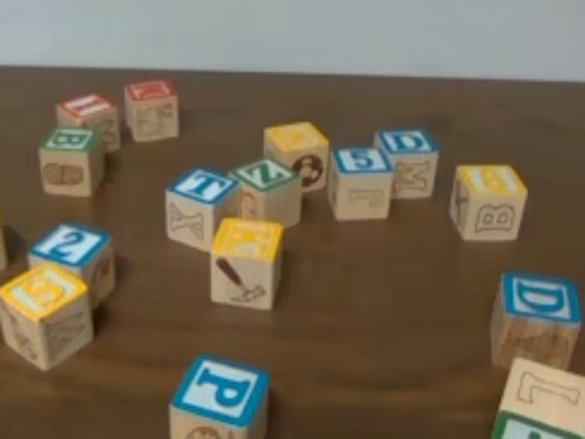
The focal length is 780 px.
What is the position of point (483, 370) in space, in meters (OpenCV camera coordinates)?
(0.082, 0.066, 0.353)

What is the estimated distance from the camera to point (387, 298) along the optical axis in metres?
0.39

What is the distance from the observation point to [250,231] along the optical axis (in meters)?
0.38

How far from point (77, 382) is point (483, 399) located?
0.17m

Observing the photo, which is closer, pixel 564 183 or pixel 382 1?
pixel 564 183

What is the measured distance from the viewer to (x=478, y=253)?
42.6 centimetres

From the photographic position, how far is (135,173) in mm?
474

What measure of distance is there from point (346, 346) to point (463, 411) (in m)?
0.06

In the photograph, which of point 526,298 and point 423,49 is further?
point 423,49

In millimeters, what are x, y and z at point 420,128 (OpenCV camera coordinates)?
(86, -63, 547)

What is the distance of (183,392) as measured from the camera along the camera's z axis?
0.29 metres

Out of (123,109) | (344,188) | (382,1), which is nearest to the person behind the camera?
(344,188)

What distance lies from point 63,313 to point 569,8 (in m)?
0.45

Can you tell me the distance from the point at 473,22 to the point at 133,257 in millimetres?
337

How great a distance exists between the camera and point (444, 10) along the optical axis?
0.59 meters

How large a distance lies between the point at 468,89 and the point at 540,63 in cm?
6.1

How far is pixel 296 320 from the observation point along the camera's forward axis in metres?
0.37

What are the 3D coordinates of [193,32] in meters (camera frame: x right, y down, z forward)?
(-0.078, -0.146, 0.597)

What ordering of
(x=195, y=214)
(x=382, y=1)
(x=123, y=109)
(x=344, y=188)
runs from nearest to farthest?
(x=195, y=214) < (x=344, y=188) < (x=123, y=109) < (x=382, y=1)

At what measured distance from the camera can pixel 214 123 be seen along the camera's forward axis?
1.758ft

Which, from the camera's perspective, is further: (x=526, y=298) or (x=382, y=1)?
(x=382, y=1)

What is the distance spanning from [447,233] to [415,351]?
0.10 m

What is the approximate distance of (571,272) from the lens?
417 mm
